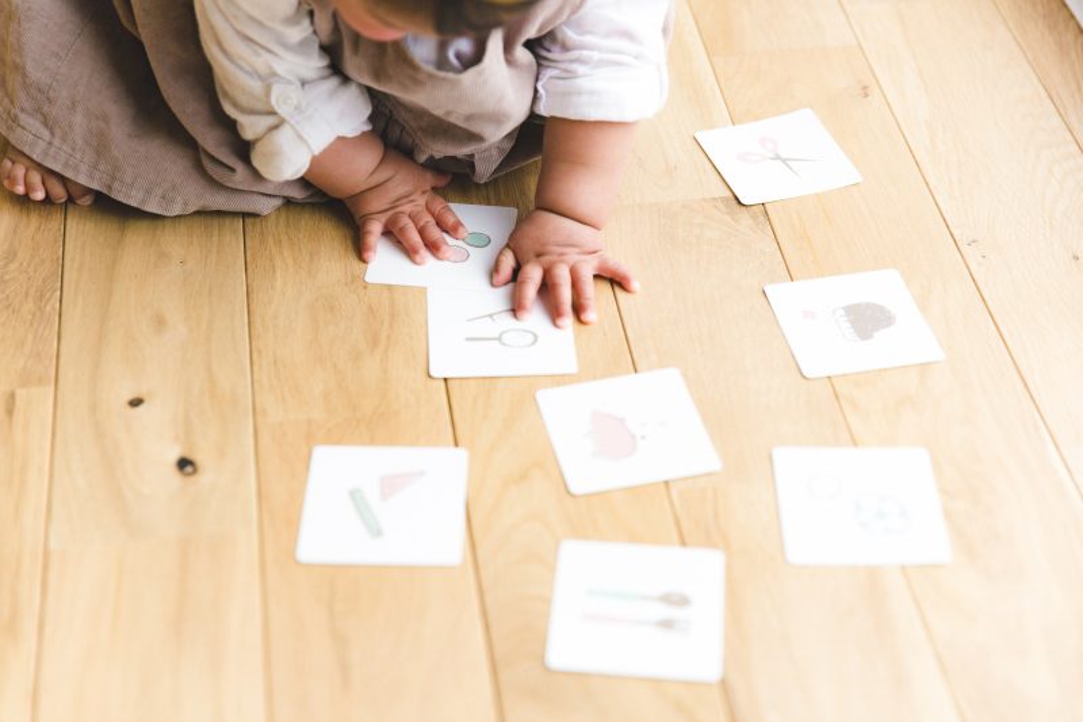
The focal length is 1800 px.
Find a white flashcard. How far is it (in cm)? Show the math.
Position in the image: (627, 431)
Endpoints: (546, 427), (710, 438)
Apparent size = sqrt((710 - 546)^2 + (438 - 427)^2) = 164 px
True size: about 8.5 cm
Depth = focal length * true size / apparent size = 1800 * 8.5 / 164 = 93.3 cm
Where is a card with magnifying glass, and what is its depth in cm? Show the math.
Position in the image: (494, 337)
Endpoints: (429, 324), (574, 354)
Apparent size = sqrt((574 - 429)^2 + (354 - 324)^2) = 148 px
True size: about 8.0 cm
Depth = focal length * true size / apparent size = 1800 * 8.0 / 148 = 97.3 cm
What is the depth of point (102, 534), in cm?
89.2
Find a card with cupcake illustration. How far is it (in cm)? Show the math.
Position in the image: (853, 324)
Endpoints: (775, 312), (936, 337)
Apparent size = sqrt((936 - 775)^2 + (337 - 312)^2) = 163 px
True size: about 9.0 cm
Depth = focal length * true size / apparent size = 1800 * 9.0 / 163 = 99.4 cm
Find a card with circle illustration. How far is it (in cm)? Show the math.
Position in the image: (860, 507)
Endpoints: (777, 492), (945, 524)
Apparent size = sqrt((945 - 777)^2 + (524 - 492)^2) = 171 px
True size: about 8.6 cm
Depth = focal length * true size / apparent size = 1800 * 8.6 / 171 = 90.5 cm
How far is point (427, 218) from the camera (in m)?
1.024
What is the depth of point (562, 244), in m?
1.003
